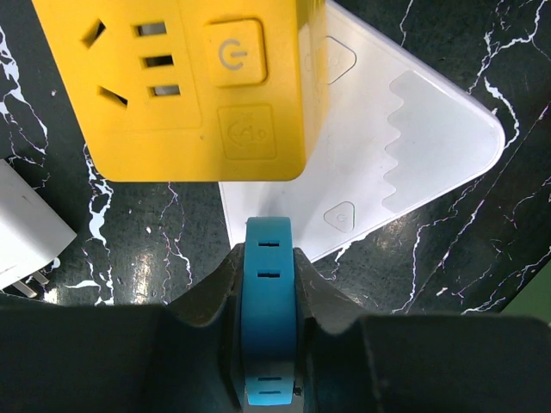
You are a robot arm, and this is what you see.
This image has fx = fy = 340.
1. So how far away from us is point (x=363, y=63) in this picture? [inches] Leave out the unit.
6.0
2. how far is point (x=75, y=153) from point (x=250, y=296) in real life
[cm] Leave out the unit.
13.8
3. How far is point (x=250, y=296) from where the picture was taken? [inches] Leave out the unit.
4.0
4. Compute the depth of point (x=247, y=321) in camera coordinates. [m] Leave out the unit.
0.097
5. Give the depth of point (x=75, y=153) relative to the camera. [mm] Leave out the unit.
178
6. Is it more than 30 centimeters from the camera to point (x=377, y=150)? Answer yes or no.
no
